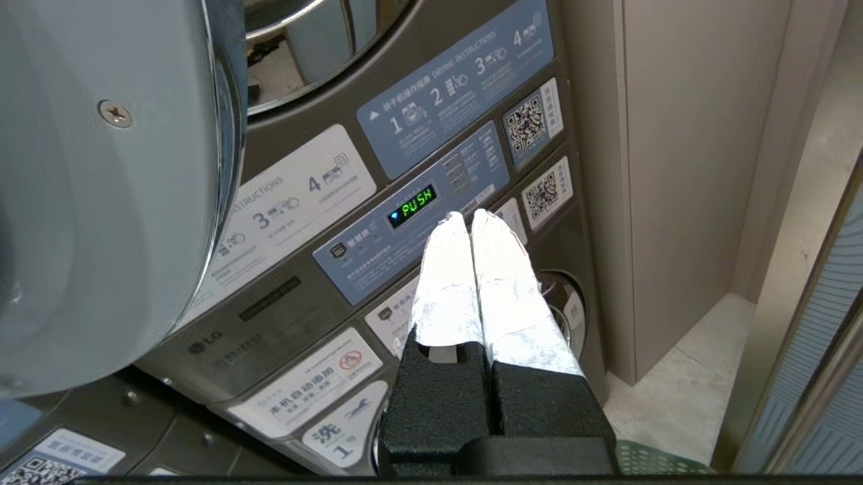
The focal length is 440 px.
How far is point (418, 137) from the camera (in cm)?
50.3
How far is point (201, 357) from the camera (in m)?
0.489
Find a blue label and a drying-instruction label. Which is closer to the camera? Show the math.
Blue label: at (435, 102), depth ≈ 49.6 cm
Drying-instruction label: at (342, 362), depth ≈ 60.7 cm
Compare the depths: 49.6 < 60.7
Answer: blue label
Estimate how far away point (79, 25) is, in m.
0.100
